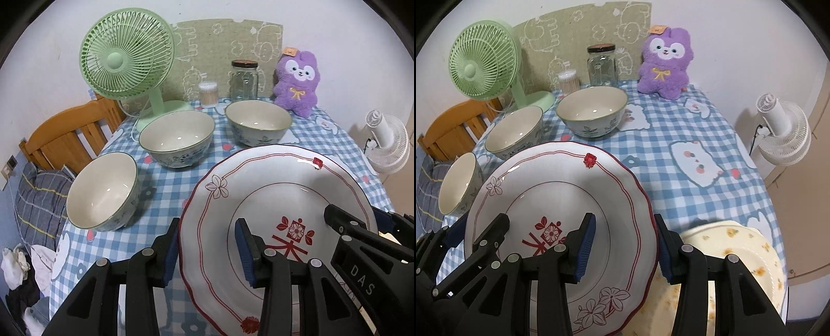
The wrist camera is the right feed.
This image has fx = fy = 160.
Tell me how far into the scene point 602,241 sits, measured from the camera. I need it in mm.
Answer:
119 mm.
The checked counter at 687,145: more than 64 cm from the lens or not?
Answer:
No.
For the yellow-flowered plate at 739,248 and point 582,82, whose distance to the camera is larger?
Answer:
Point 582,82.
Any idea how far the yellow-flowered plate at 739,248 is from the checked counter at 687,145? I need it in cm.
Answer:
20.1 cm.
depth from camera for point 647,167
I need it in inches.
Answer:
9.6 in.
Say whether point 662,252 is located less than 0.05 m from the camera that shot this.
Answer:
No.
